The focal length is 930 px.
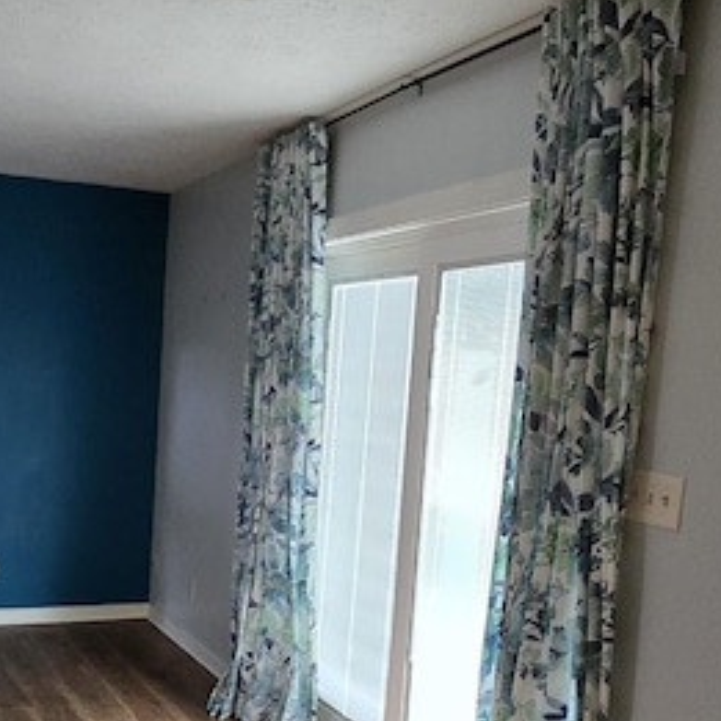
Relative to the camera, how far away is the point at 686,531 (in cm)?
227

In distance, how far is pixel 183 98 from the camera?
3.59 meters

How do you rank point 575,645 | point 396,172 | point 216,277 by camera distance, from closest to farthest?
point 575,645
point 396,172
point 216,277

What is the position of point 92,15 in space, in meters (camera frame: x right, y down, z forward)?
(-0.78, -0.99, 2.75)

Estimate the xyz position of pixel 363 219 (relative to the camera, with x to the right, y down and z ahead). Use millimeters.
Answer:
(-16, -501, 3617)

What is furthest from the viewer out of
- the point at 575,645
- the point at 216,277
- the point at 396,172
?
the point at 216,277

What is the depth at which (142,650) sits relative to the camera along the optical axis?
4.74 metres

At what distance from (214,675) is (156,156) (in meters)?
2.56

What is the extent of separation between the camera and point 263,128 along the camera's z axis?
406cm

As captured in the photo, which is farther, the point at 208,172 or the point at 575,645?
the point at 208,172

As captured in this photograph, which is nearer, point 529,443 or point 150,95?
point 529,443

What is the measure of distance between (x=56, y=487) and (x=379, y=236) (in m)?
2.63

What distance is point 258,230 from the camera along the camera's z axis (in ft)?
13.7

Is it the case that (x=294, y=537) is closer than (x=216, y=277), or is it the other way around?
(x=294, y=537)

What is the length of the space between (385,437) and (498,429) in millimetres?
661

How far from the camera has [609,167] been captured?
8.13 feet

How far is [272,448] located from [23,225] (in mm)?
2211

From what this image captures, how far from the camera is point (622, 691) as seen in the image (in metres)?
2.35

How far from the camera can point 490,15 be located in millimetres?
2849

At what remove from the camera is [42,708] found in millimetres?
3727

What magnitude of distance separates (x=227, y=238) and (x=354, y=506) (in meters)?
1.68

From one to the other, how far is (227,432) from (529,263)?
7.26ft

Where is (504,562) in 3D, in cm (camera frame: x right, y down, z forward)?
(38, 56, 263)
